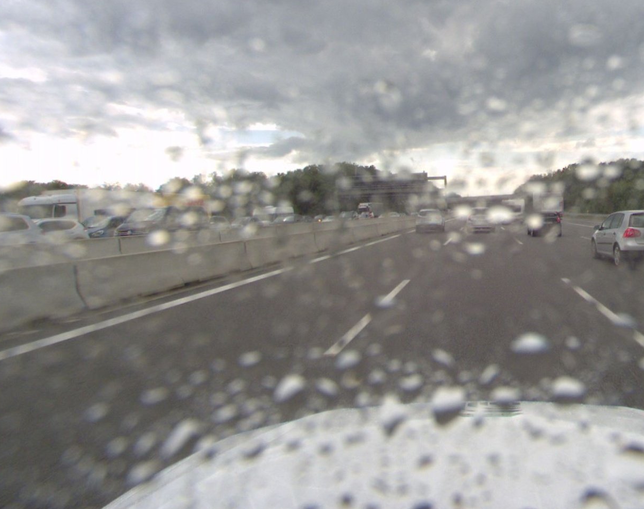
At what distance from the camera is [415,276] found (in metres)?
11.8

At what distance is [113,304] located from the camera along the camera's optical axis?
10473 mm

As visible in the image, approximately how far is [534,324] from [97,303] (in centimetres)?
720

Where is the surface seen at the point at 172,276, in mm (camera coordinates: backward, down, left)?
(-12228, 397, 2886)

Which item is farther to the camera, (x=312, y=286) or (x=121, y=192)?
(x=121, y=192)

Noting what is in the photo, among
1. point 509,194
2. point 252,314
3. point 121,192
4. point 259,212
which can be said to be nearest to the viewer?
point 252,314

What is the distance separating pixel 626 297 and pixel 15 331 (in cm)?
900

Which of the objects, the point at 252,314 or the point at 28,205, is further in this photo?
the point at 28,205

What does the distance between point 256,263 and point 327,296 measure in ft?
20.6

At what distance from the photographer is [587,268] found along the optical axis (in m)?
11.6

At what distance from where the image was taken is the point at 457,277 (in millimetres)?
11610

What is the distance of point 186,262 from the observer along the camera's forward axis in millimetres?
12815

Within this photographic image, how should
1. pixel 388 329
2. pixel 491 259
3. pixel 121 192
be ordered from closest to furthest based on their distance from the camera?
pixel 388 329 → pixel 491 259 → pixel 121 192

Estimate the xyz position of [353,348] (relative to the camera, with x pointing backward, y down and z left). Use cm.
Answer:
(-640, 110, -43)

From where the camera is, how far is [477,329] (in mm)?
6412

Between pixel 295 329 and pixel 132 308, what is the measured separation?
12.0 ft

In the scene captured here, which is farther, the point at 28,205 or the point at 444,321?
the point at 28,205

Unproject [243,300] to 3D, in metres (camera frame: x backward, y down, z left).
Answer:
(-9.87, 0.77, 1.22)

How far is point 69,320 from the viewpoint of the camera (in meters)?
9.26

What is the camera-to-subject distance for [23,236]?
58.3 ft

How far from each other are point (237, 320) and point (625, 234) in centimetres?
826

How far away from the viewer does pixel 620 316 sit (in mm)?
6463

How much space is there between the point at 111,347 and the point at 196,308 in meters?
2.40
